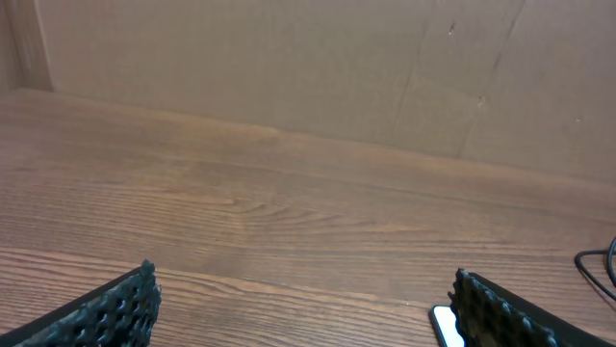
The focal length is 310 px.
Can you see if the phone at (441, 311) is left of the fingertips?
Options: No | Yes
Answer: No
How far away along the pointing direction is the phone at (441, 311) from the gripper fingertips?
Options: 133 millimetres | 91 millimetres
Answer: 133 millimetres
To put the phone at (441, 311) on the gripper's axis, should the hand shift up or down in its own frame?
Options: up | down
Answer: down
